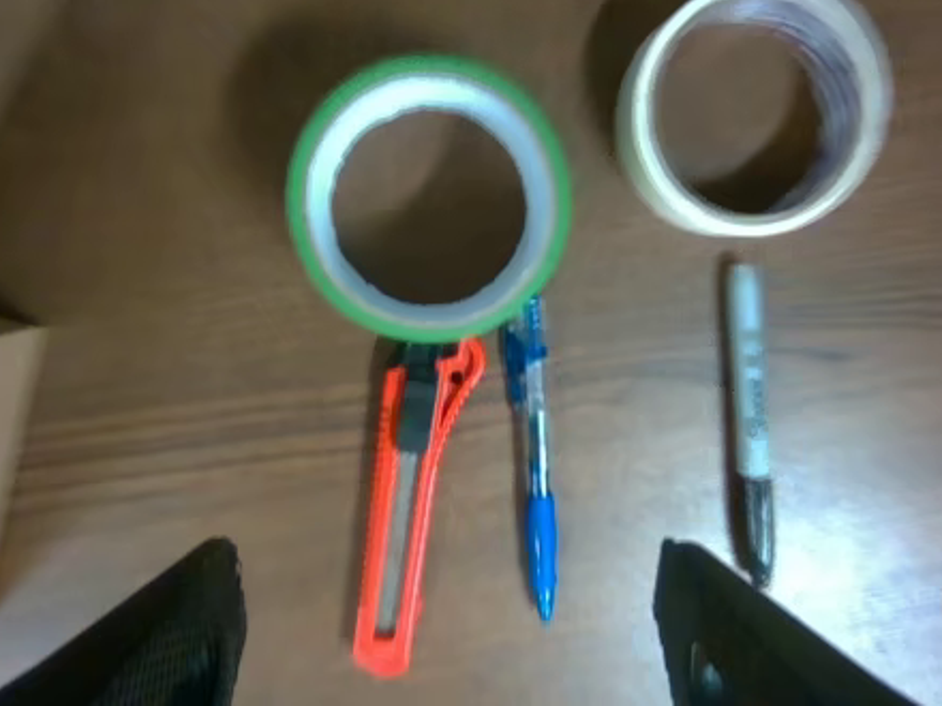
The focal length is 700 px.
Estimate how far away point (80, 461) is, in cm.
27.6
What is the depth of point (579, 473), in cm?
28.7
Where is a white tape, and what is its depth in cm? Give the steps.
Pixel: (786, 1)
Edge pixels: (674, 13), (837, 203)
Apparent size = √((837 − 674)² + (203 − 13)²) = 250 px
Physical size ≈ 9.1 cm
Depth = focal length × physical size ÷ apparent size = 700 × 9.1 ÷ 250 = 25.5 cm
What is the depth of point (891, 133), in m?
0.277
